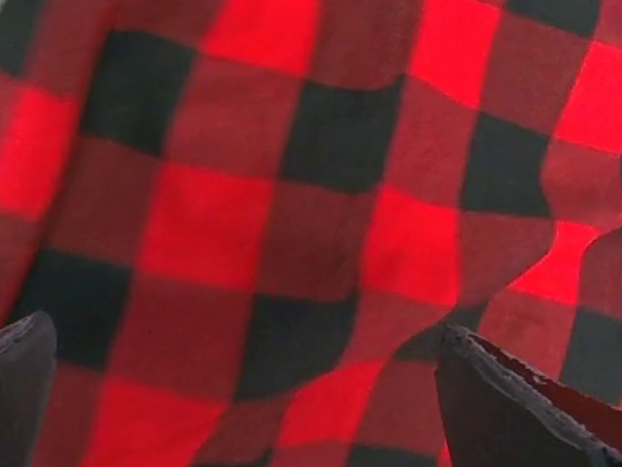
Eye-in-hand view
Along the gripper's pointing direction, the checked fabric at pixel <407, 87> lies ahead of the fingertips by 123 mm.
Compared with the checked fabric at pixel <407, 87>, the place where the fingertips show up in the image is lower.
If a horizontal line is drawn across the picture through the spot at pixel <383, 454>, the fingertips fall above it.
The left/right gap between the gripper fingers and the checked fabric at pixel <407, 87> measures 54 mm right.
